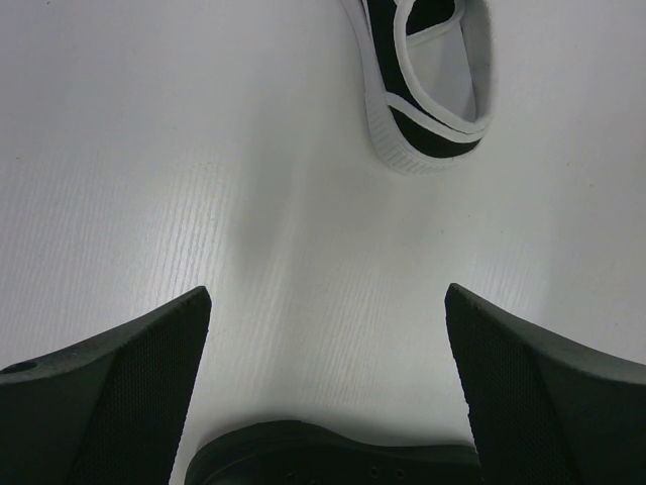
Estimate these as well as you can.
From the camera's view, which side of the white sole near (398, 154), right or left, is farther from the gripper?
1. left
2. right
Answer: 2
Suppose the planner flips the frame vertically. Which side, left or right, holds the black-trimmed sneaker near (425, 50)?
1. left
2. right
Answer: 2
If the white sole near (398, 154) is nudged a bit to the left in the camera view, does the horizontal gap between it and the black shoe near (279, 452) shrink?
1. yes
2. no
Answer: 1
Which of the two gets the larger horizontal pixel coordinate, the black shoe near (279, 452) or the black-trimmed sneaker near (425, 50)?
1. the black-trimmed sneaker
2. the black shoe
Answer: 1
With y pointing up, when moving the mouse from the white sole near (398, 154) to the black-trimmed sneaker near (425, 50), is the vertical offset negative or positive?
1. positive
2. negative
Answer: 1
